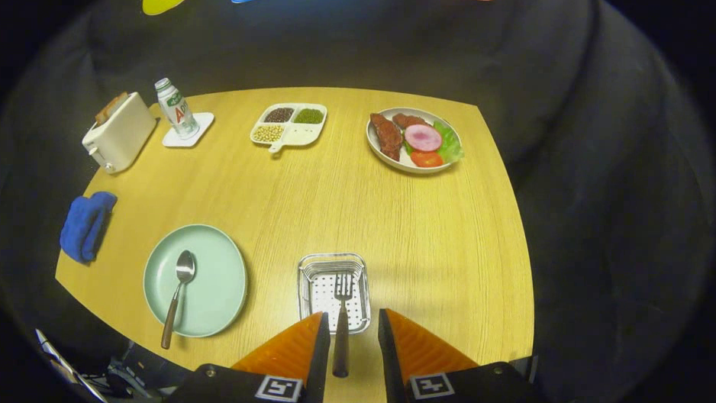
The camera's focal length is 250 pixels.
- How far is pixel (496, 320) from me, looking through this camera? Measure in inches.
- Roughly 11.2 inches.
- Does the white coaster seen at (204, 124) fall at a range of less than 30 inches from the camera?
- Yes.
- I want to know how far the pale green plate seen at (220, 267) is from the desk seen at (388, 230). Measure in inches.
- Roughly 10.4 inches.
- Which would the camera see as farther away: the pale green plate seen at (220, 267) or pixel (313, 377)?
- The pale green plate seen at (220, 267).
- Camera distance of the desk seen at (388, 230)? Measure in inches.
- Roughly 14.8 inches.
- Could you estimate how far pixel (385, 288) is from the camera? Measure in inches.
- Roughly 12.6 inches.
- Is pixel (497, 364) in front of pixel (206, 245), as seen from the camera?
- Yes.
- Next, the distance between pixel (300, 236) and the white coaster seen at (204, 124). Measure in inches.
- Roughly 17.8 inches.
